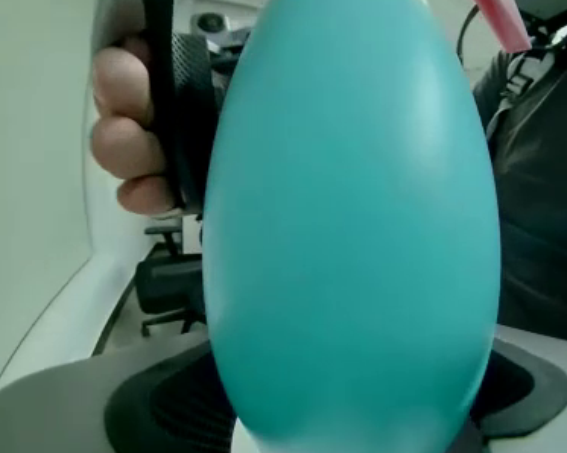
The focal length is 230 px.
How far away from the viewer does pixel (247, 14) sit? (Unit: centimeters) 205.3 centimeters.
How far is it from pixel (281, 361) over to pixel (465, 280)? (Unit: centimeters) Looks like 7.7 centimeters.
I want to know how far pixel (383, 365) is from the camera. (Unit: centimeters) Estimated at 7.1 centimeters.
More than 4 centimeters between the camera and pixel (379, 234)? Yes
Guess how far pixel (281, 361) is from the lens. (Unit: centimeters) I'd say 8.4 centimeters.
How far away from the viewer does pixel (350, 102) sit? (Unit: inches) It's roughly 2.9 inches from the lens.
